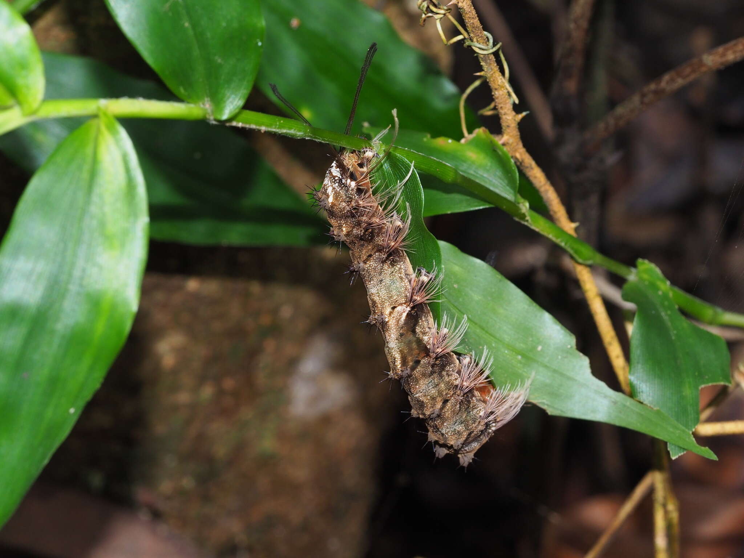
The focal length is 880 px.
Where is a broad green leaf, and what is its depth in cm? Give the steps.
Location: (541, 352)
Endpoints: (439, 243), (714, 457)
Span in pixels = √((714 - 439)² + (457 - 243)²) = 348 px
Physical span ≈ 5.0 cm
Depth = focal length × physical span / span in pixels = 880 × 5.0 / 348 = 12.6 cm
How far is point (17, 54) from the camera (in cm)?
11.8
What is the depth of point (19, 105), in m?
0.121
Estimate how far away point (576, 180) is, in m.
0.162
